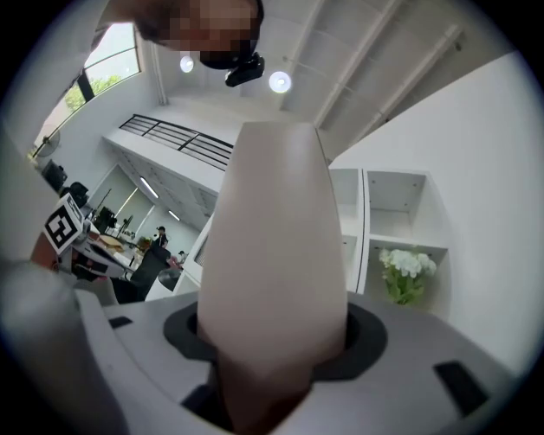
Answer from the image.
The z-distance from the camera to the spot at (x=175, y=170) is 206.6 centimetres.
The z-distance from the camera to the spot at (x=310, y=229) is 6.9 centimetres.
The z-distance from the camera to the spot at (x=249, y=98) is 360.5 centimetres.
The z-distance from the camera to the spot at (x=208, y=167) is 229.6 centimetres.
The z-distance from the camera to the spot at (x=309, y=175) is 8.5 centimetres.
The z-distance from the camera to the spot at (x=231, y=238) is 6.9 centimetres.
